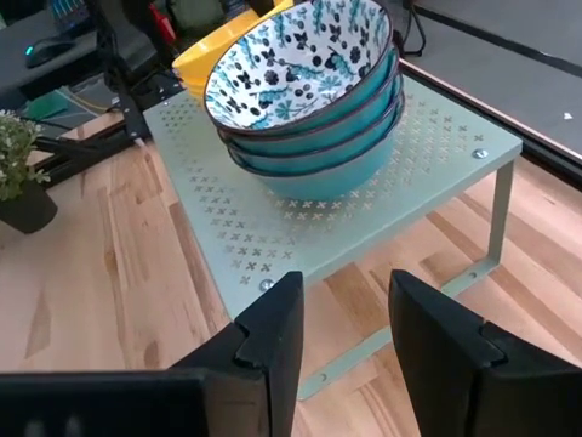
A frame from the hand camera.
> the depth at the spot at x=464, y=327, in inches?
~2.7 in.
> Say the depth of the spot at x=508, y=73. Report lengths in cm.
~199.3 cm.
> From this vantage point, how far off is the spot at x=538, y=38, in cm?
~210.0 cm.
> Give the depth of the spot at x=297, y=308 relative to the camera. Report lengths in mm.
~85 mm.
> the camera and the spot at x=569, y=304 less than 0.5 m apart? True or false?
True.
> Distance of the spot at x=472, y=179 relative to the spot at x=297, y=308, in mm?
~219 mm.
